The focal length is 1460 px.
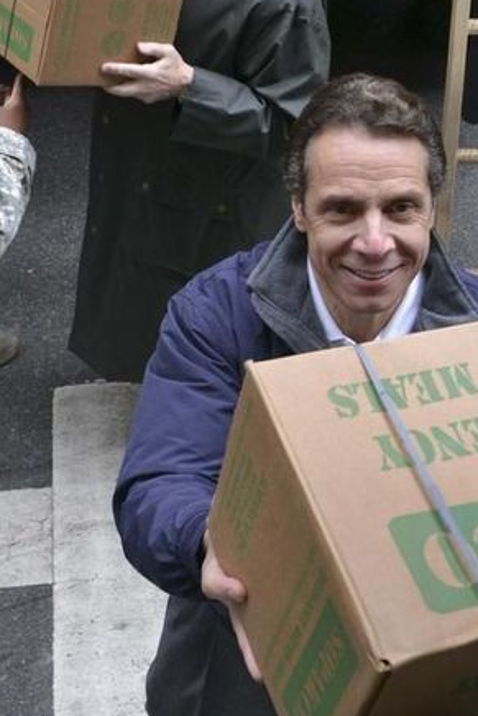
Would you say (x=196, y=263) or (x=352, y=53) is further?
(x=352, y=53)

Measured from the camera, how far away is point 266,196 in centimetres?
340

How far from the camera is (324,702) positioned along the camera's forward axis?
5.12 ft

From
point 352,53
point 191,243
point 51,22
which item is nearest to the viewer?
point 51,22

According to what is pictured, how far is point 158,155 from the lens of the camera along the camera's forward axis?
11.0ft

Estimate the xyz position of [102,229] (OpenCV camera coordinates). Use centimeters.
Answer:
(-33, -31, 357)

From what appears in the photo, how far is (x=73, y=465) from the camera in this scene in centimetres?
379

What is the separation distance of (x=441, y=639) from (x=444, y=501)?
0.57ft

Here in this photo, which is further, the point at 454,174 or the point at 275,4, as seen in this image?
the point at 454,174

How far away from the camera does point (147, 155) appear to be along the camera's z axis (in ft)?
11.1

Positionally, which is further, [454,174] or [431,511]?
[454,174]

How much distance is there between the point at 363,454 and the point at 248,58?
5.83 ft

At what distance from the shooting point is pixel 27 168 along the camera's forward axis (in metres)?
2.96

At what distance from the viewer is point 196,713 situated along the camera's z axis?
2.64 meters

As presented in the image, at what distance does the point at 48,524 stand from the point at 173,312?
1510 millimetres

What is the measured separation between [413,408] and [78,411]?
2.39 metres

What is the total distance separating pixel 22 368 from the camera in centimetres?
409

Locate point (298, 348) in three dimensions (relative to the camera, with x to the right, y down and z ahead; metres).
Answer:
(0.09, -0.01, 2.12)

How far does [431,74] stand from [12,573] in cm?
275

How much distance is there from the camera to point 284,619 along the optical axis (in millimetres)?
1642

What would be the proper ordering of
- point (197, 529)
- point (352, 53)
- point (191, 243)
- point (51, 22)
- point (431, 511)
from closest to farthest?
point (431, 511) < point (197, 529) < point (51, 22) < point (191, 243) < point (352, 53)

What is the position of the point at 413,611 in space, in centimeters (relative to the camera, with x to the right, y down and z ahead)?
(17, 25, 145)

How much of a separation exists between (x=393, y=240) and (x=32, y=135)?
10.4ft
